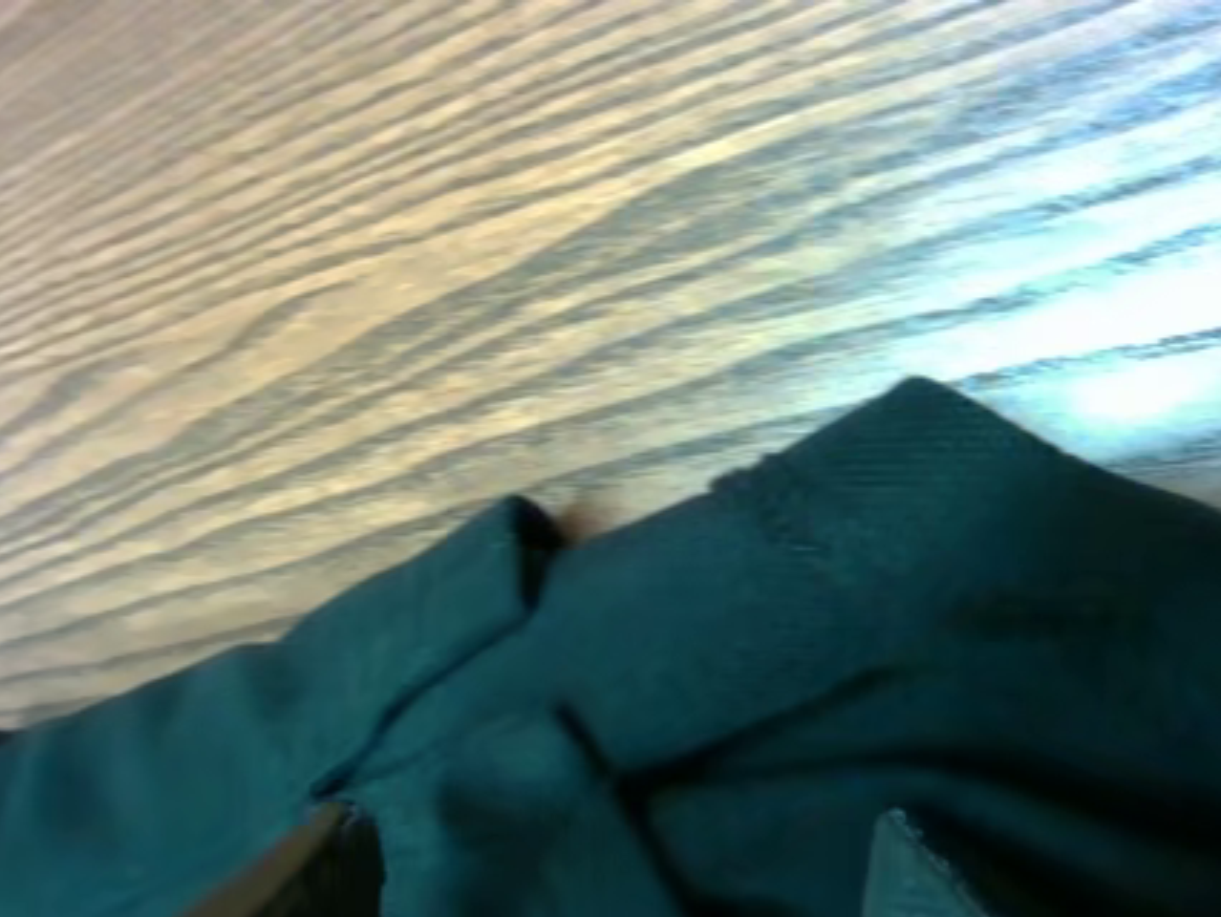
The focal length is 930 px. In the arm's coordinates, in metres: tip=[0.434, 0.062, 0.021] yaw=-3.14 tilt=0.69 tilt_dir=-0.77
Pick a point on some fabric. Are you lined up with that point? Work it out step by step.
Fabric: at (932, 629)
Going straight down, the gripper lands at: (717, 799)
Offset right in the image ≈ 0.026 m
Offset up in the image ≈ 0.023 m
Image right, in the arm's axes = (cos(yaw), sin(yaw)) = (cos(-3.14), sin(-3.14)) = (-1.000, -0.002)
Image up, in the arm's axes = (-sin(yaw), cos(yaw)) = (0.002, -1.000)
Move = offset right × image right + offset up × image up = 0.026 × (-1.000, -0.002) + 0.023 × (0.002, -1.000) = (-0.026, -0.023) m
Target = tip + move = (0.434, 0.062) + (-0.026, -0.023) = (0.408, 0.039) m
Distance to move = √((-0.026)² + (-0.023)²) = 0.035 m
Lined up (within 0.02 m)? 0.035 ≥ 0.02, so no
